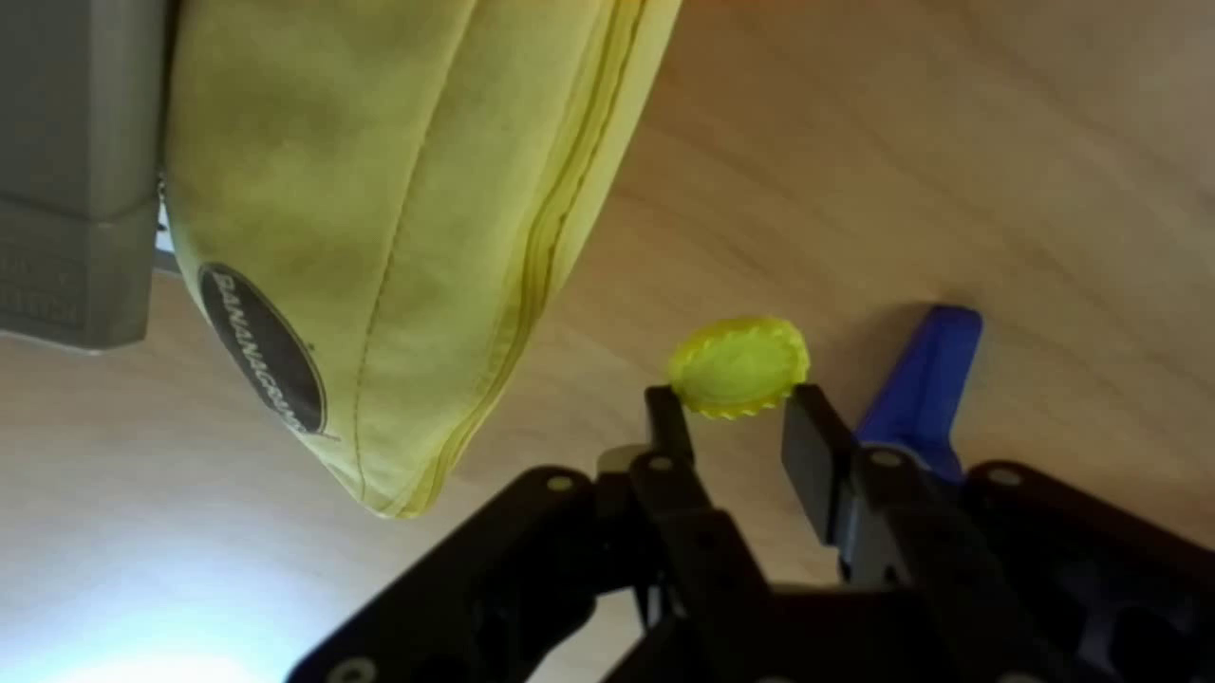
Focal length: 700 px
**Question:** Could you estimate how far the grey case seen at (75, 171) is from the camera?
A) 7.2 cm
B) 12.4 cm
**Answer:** B

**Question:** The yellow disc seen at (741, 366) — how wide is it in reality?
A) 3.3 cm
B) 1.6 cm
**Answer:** A

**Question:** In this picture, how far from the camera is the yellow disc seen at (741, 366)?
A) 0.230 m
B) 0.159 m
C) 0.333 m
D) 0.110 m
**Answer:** B

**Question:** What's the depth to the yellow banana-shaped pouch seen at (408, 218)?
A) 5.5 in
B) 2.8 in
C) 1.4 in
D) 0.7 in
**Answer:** A

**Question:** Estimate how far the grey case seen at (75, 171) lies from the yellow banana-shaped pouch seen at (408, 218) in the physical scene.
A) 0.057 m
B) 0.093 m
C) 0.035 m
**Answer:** A

